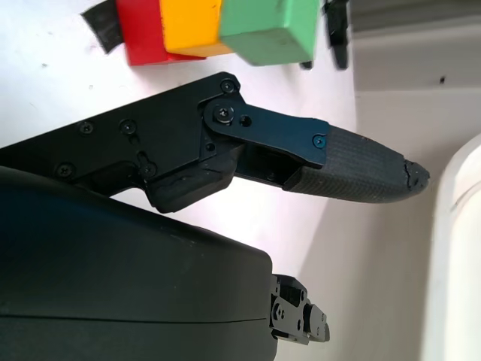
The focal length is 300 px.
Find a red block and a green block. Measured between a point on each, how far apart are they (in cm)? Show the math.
Red block: at (139, 15), depth ≈ 21.6 cm
Green block: at (269, 31), depth ≈ 17.2 cm
Difference across the image ≈ 9.9 cm
Depth difference = 21.6 − 17.2 = 4.4 cm
Straight-line distance = √(difference across the image² + depth difference²) = √(9.9² + 4.4²) = 10.8 cm
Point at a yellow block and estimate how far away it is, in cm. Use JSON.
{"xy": [191, 22], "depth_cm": 19.5}
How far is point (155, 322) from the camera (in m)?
0.06
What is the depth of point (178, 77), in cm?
29.3
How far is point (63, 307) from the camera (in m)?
0.05
